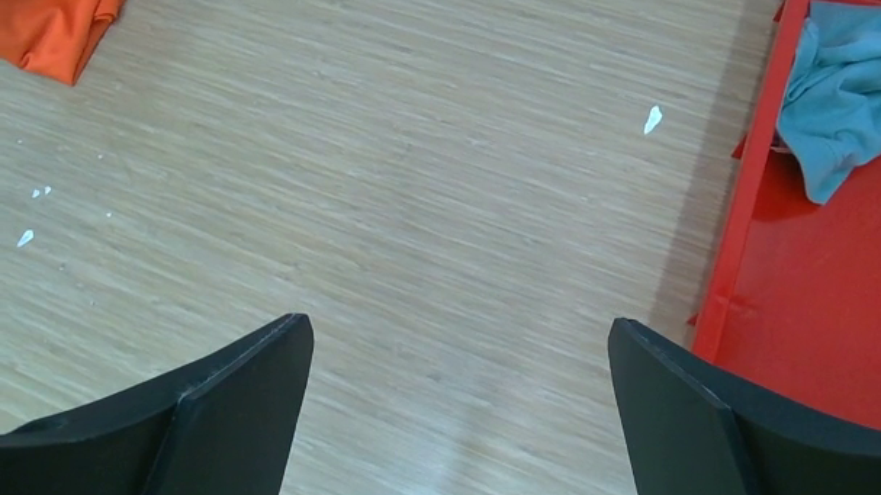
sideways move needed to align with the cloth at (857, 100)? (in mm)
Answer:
right: 279 millimetres
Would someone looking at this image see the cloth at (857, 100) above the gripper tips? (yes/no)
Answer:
yes
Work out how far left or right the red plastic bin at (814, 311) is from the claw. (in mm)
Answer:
right: 257 millimetres
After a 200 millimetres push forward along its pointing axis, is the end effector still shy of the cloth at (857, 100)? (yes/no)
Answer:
yes
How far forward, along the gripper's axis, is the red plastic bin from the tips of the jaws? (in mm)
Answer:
156 millimetres
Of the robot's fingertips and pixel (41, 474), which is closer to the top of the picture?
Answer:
the robot's fingertips
